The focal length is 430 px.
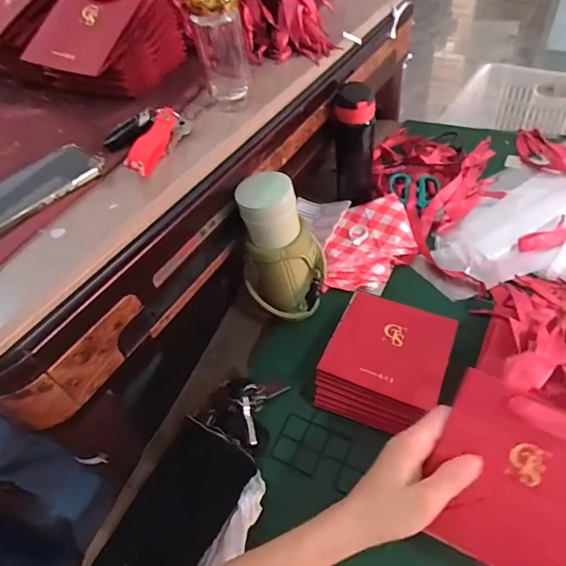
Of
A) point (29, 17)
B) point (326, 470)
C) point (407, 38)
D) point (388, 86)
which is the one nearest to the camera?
point (326, 470)

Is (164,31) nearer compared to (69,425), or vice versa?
(164,31)

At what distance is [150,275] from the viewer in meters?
0.44

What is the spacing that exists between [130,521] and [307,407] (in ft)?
0.75

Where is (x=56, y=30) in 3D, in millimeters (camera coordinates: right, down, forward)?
(-293, -327, 557)

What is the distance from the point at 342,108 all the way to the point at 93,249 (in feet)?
1.43

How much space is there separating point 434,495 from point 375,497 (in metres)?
0.04

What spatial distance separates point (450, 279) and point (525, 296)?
0.408 feet

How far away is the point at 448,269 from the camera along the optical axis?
645mm

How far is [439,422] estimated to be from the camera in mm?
358

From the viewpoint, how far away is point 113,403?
27.01 inches

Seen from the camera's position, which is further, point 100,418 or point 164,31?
point 100,418

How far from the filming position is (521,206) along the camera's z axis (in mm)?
706

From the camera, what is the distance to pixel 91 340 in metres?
0.41

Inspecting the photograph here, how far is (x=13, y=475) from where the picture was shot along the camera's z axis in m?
0.62

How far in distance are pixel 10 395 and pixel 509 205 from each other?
2.419 feet

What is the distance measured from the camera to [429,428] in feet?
1.17

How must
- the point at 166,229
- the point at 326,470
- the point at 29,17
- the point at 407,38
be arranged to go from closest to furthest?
the point at 166,229, the point at 326,470, the point at 29,17, the point at 407,38

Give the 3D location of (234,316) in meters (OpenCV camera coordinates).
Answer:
(-0.072, 0.048, 0.642)

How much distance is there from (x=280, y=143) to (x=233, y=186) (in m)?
0.11

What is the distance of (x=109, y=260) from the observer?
1.323 feet

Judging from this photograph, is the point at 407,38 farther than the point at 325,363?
Yes

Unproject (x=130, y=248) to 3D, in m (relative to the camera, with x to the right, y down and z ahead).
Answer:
(-0.145, -0.034, 0.415)
